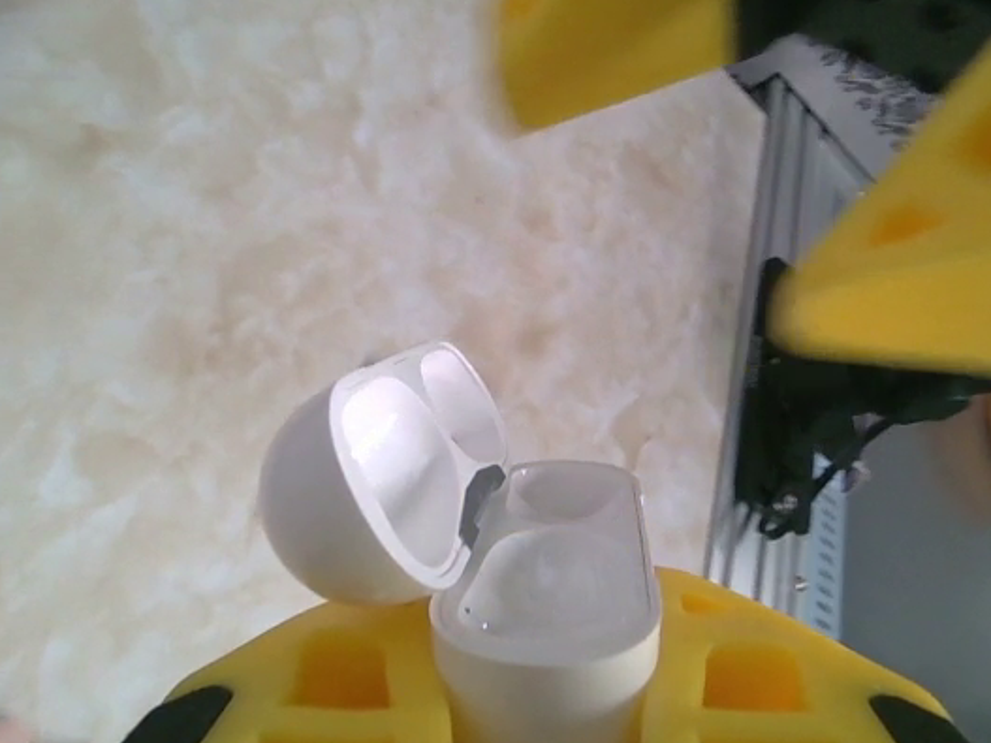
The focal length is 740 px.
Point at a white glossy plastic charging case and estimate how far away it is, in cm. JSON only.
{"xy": [456, 527], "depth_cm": 7.7}
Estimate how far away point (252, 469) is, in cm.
27.4
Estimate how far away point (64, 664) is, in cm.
22.1
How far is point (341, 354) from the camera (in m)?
0.310
